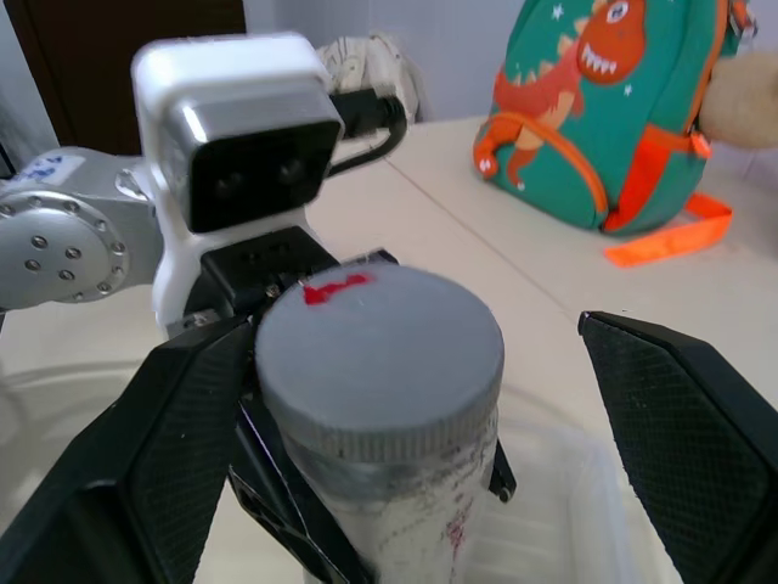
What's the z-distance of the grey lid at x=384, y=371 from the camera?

Roughly 8.4 centimetres

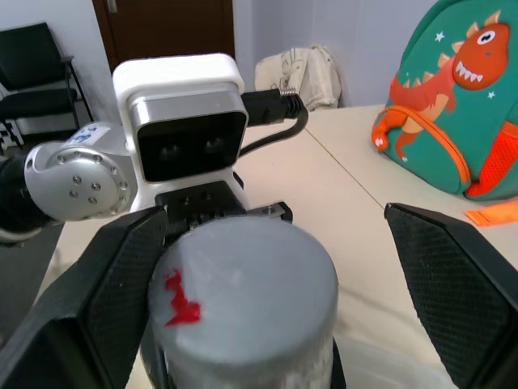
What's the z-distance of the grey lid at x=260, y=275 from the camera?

Roughly 7.8 centimetres

